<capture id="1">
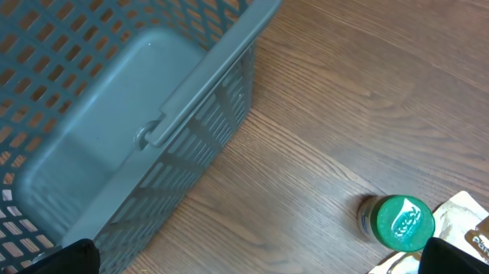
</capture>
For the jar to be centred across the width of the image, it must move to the left.
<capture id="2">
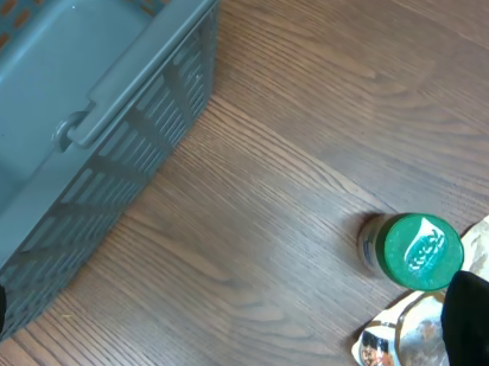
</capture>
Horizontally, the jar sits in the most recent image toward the right.
